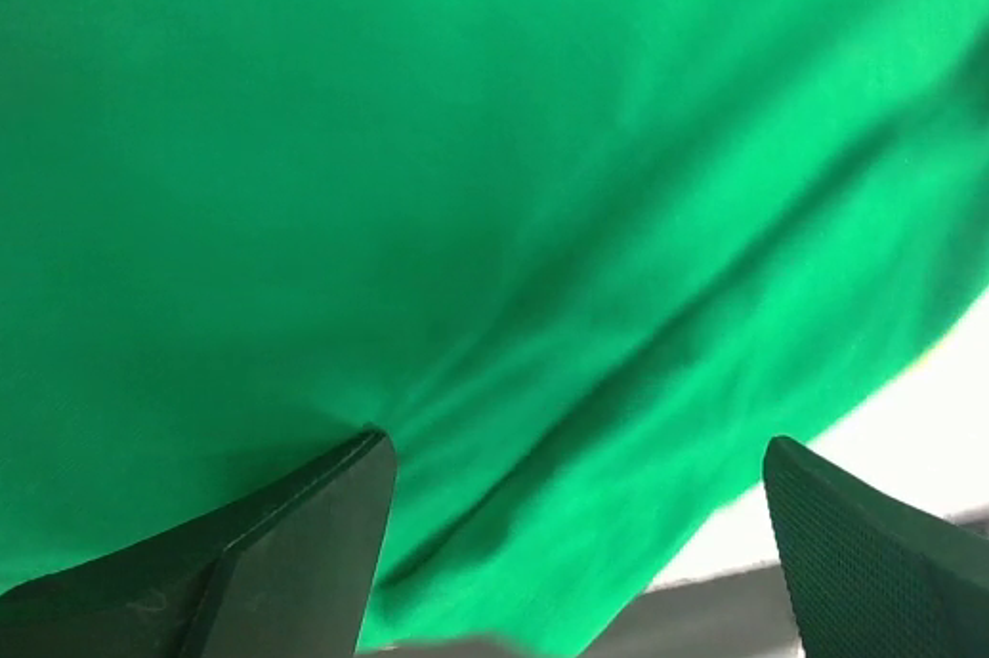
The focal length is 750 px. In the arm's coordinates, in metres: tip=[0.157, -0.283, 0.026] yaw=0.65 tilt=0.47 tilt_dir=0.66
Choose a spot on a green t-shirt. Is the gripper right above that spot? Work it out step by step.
Green t-shirt: pixel (518, 182)
Where the gripper would land: (545, 404)
Offset right in the picture ~ 0.000 m
Offset up in the picture ~ 0.054 m
Picture right, in the arm's axes = (cos(yaw), sin(yaw)) = (cos(0.65), sin(0.65)) = (0.796, 0.605)
Picture up, in the arm's axes = (-sin(yaw), cos(yaw)) = (-0.605, 0.796)
Move = offset right * picture right + offset up * picture up = 0.000 * (0.796, 0.605) + 0.054 * (-0.605, 0.796) = (-0.033, 0.043) m
New position = tip + move = (0.157, -0.283) + (-0.033, 0.043) = (0.124, -0.240) m
Length of the move = sqrt((-0.033)**2 + 0.043**2) = 0.054 m
Lined up (within 0.02 m)? 0.054 >= 0.02, so no
